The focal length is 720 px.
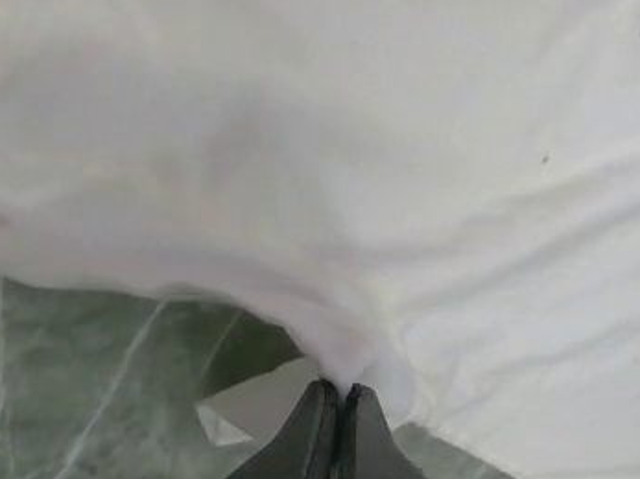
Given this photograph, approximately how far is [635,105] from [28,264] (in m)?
0.281

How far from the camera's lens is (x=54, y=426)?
27.3 centimetres

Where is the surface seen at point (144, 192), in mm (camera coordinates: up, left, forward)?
(16, 62, 264)

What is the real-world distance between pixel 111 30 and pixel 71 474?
16.5 cm

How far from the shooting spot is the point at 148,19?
25.0 centimetres

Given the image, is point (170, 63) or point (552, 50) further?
point (552, 50)

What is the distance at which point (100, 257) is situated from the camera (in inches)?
10.29

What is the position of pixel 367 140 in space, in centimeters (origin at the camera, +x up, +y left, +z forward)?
(3.9, -2.0, 29.4)

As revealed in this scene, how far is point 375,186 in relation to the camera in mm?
301

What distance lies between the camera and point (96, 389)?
10.86 inches

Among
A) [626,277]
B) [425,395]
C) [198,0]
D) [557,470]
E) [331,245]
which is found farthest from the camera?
[557,470]

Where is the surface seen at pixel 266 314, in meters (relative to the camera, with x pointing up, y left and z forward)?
(-0.031, 0.021, 0.295)

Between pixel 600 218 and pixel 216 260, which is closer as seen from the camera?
pixel 216 260

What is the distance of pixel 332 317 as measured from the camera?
0.308 metres

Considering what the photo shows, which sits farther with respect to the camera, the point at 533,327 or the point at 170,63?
the point at 533,327

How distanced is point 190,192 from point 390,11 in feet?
0.336

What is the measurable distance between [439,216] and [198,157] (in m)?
0.111

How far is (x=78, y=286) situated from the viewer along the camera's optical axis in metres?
0.262

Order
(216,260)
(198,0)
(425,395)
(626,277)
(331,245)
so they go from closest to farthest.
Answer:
(198,0) < (216,260) < (331,245) < (425,395) < (626,277)

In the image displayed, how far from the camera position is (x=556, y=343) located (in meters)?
0.372

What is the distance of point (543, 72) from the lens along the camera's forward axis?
0.321 meters

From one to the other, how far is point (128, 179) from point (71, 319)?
0.055 m

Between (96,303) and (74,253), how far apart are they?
2.1 cm
